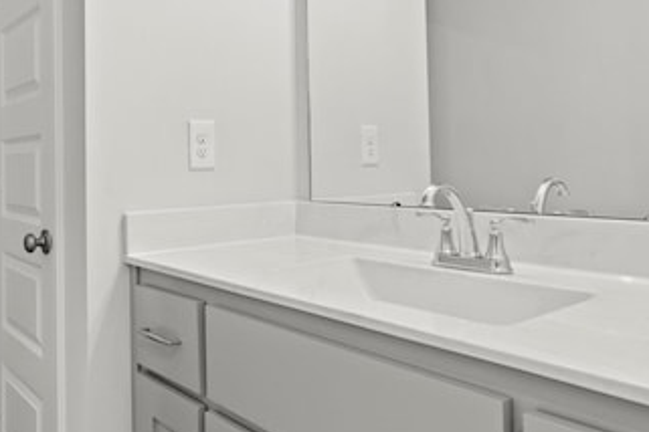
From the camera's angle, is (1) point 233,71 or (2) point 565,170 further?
(1) point 233,71

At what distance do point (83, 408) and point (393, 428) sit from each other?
2.76ft

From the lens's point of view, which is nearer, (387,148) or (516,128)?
(516,128)

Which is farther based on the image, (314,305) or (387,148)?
(387,148)

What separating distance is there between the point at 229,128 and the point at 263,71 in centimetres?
20

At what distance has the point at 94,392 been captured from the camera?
142 cm

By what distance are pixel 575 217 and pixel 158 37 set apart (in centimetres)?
97

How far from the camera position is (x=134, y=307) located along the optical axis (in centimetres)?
145

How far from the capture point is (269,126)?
5.66 feet

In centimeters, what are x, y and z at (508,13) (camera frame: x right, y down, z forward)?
(37, -43, 137)

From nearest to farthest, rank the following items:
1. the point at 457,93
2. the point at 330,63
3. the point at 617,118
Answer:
1. the point at 617,118
2. the point at 457,93
3. the point at 330,63

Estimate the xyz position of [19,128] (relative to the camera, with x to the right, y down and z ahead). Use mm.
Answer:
(-923, -263, 1756)

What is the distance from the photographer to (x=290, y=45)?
1.77 metres

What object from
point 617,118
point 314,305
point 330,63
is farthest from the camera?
point 330,63

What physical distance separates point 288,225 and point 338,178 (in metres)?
0.20

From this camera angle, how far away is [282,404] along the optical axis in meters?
1.07

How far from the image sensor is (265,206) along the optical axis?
172 cm

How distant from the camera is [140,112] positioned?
56.6 inches

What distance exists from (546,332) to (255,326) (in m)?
0.46

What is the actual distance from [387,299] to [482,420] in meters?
0.58

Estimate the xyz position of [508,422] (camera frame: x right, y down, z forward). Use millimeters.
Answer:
(197, 228, 792)

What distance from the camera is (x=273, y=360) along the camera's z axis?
1.08 meters

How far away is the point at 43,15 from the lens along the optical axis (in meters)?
1.54
